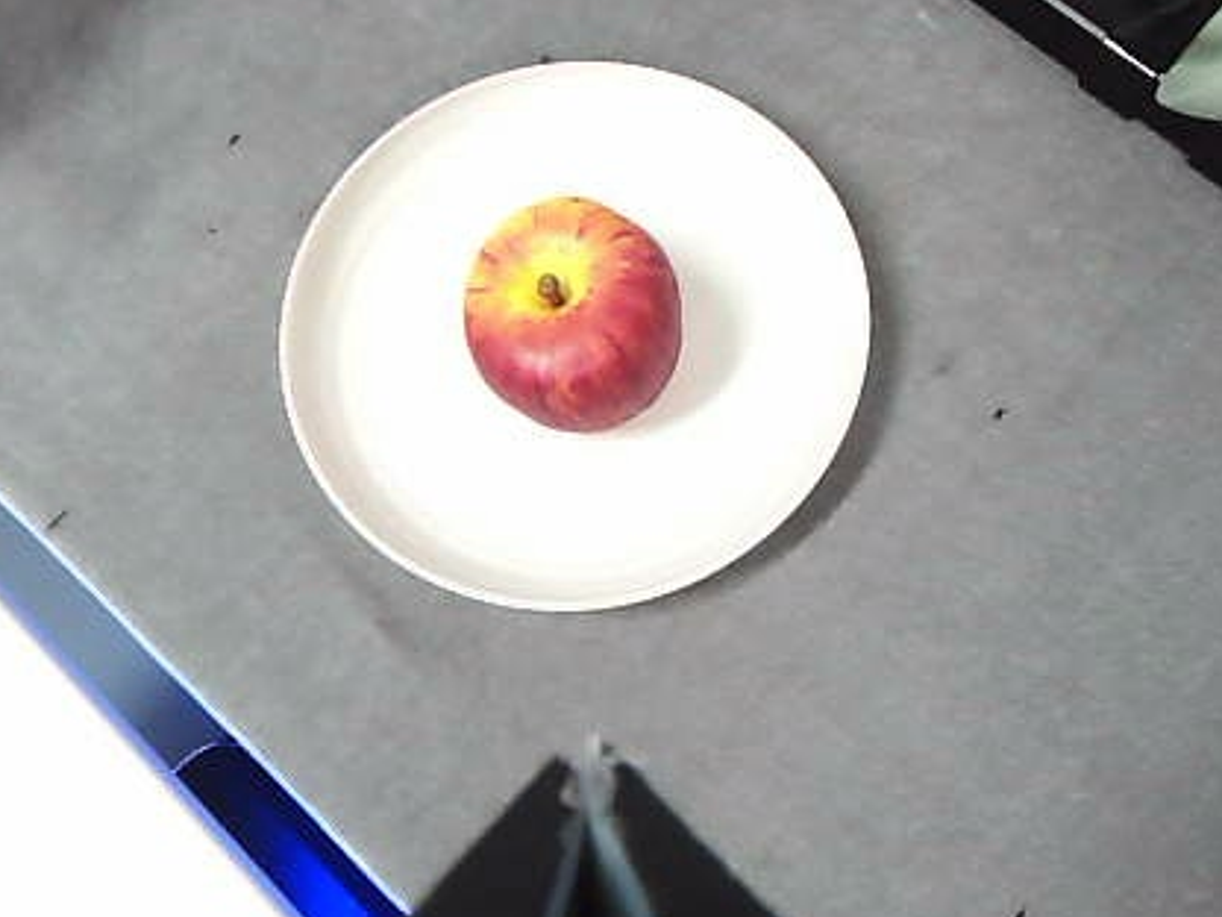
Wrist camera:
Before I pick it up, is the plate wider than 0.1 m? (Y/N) Y
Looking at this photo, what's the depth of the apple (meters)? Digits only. 0.407
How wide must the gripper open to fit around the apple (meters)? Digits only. 0.068
